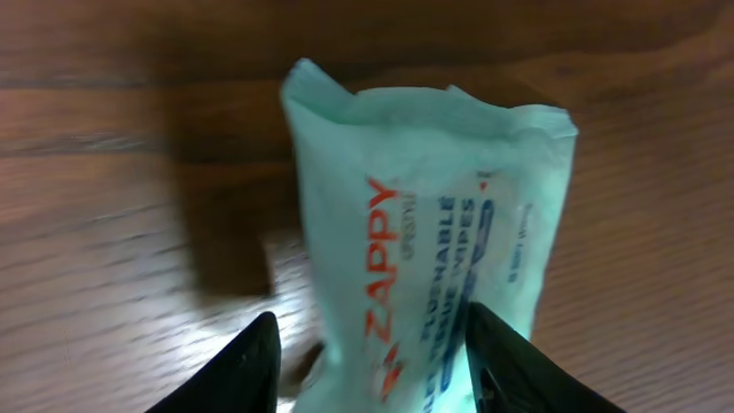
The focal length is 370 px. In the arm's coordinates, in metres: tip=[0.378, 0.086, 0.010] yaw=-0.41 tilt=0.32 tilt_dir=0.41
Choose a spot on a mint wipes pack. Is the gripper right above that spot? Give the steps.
Mint wipes pack: pixel (434, 170)
Spot straight below the gripper: (362, 341)
Gap right in the picture ≈ 0.018 m
Gap up in the picture ≈ 0.044 m
Picture right, in the arm's axes = (cos(yaw), sin(yaw)) = (cos(-0.41), sin(-0.41)) = (0.917, -0.399)
Picture up, in the arm's axes = (-sin(yaw), cos(yaw)) = (0.399, 0.917)
Move = gap right × picture right + gap up × picture up = 0.018 × (0.917, -0.399) + 0.044 × (0.399, 0.917) = (0.034, 0.033) m
Goal = tip + move = (0.378, 0.086) + (0.034, 0.033) = (0.412, 0.119) m
Distance to move = √(0.034² + 0.033²) = 0.047 m
Lined up (within 0.02 m)? 0.047 ≥ 0.02, so no
